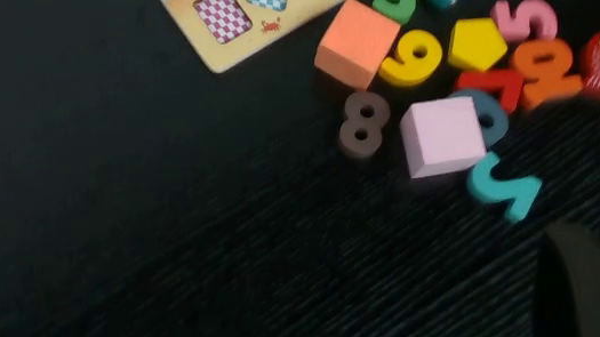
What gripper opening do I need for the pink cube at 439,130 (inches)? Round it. 2 in
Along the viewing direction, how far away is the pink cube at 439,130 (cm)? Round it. 39 cm
